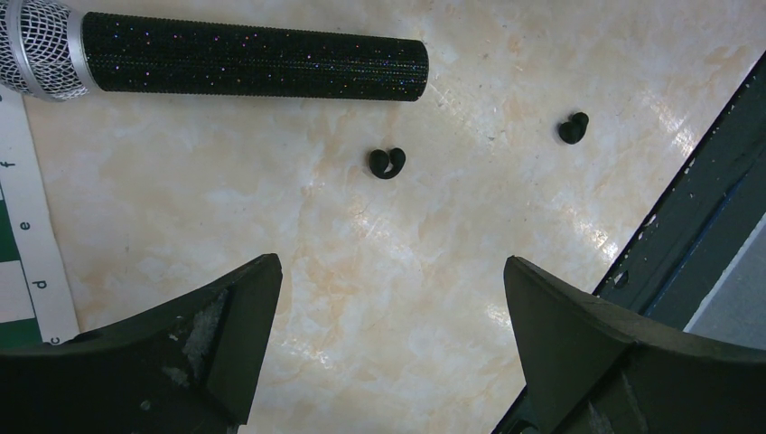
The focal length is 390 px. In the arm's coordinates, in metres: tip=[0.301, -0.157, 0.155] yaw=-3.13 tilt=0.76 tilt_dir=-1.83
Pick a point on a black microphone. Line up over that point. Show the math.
Black microphone: at (72, 53)
Going straight down, the gripper lands at: (341, 217)
Error right in the image: about -0.137 m
Error up in the image: about 0.092 m
Image right, in the arm's axes = (cos(yaw), sin(yaw)) = (cos(-3.13), sin(-3.13)) = (-1.000, -0.012)
Image up, in the arm's axes = (-sin(yaw), cos(yaw)) = (0.012, -1.000)
Move = error right * image right + error up * image up = -0.137 * (-1.000, -0.012) + 0.092 * (0.012, -1.000) = (0.138, -0.090) m
Goal = tip + move = (0.301, -0.157) + (0.138, -0.090) = (0.439, -0.247) m
Length of the move = sqrt(0.138^2 + (-0.090)^2) = 0.165 m
Lined up to begin with (within 0.02 m)? 0.165 >= 0.02, so no
